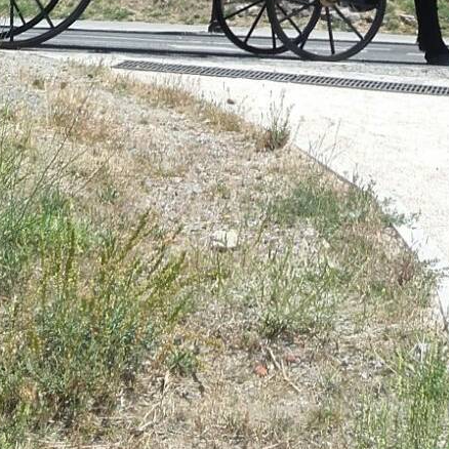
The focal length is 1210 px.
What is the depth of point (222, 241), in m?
5.766
